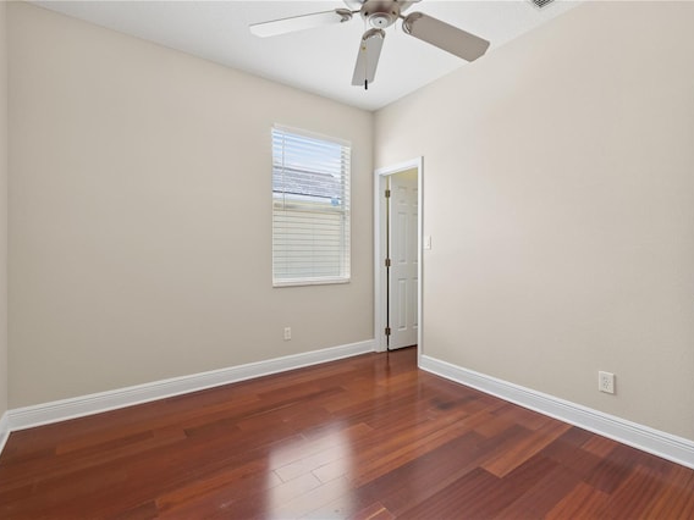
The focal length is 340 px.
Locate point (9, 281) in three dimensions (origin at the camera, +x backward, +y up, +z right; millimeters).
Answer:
(-2370, -142, -2245)

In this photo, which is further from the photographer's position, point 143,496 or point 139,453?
point 139,453

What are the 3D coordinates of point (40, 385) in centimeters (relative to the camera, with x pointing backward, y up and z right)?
(-247, -87, -213)

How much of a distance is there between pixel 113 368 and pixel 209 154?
1901mm

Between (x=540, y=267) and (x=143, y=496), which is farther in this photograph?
(x=540, y=267)

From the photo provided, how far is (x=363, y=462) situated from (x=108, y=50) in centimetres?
341

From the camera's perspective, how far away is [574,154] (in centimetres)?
234

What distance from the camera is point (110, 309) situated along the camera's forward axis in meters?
2.70

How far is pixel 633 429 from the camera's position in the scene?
2.07m

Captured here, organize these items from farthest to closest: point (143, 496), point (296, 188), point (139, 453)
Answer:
point (296, 188) > point (139, 453) > point (143, 496)

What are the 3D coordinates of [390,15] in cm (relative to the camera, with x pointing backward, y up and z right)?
(-171, 123, 22)

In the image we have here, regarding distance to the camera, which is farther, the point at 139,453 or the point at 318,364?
the point at 318,364

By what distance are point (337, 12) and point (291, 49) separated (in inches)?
51.5

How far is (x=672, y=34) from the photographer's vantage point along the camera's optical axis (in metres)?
1.91

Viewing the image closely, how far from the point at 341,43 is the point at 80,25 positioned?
1.91 metres

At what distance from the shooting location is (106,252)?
268 cm

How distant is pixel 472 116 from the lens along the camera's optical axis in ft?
9.96

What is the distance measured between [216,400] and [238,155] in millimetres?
2168

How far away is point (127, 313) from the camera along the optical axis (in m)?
2.76

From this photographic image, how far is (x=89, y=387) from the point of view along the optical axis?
262cm

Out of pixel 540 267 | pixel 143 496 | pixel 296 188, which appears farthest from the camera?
pixel 296 188

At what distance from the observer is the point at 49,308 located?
2.49 meters

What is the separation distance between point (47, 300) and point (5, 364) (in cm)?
45
